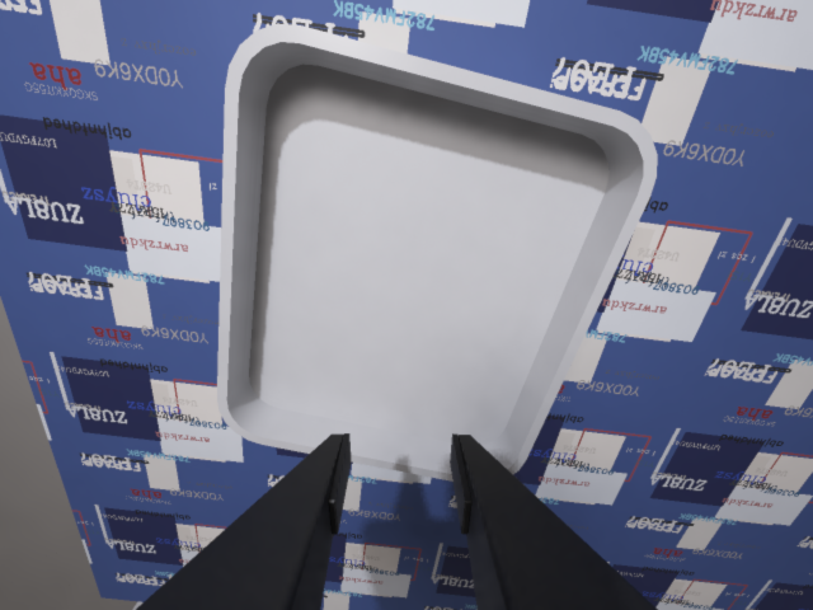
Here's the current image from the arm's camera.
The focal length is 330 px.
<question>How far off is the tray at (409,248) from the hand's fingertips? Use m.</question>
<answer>0.133</answer>
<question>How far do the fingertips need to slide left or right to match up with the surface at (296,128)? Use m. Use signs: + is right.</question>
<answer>-0.062</answer>
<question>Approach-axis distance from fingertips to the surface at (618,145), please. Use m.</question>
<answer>0.102</answer>
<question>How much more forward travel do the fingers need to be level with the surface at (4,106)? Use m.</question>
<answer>0.133</answer>
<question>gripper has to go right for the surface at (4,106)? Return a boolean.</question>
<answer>False</answer>
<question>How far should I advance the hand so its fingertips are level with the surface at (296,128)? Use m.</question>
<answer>0.125</answer>
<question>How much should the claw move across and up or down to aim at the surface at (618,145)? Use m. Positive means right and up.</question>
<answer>(+0.119, +0.112)</answer>
